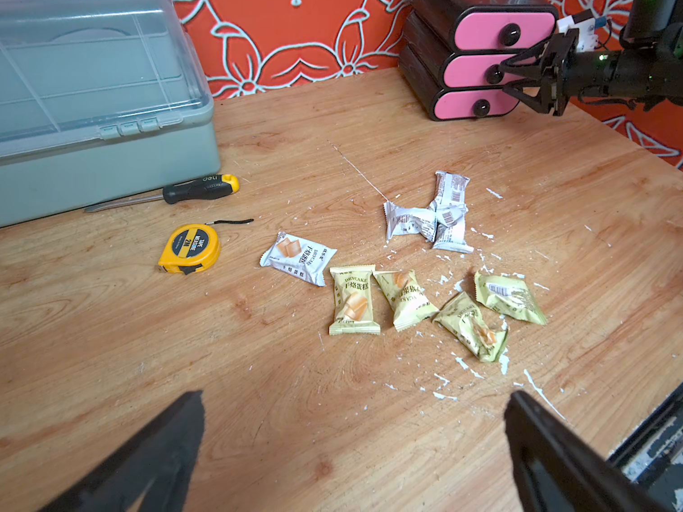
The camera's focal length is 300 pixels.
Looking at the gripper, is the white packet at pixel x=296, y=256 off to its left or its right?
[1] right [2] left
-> 2
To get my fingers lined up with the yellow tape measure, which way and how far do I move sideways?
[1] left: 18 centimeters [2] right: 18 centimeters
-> 1
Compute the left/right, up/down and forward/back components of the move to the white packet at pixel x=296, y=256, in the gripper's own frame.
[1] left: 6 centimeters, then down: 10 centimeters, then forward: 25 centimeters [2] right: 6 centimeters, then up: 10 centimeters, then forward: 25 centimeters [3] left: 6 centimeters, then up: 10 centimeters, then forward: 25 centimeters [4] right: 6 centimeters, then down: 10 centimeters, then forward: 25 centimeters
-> 1
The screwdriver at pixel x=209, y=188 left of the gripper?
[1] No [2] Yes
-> 2
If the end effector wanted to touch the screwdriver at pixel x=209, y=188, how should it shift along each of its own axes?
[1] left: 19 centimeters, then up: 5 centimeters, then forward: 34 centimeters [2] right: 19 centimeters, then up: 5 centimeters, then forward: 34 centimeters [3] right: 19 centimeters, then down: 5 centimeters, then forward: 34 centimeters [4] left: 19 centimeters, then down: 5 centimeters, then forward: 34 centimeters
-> 4
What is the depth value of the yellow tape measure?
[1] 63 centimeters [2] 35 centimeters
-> 2
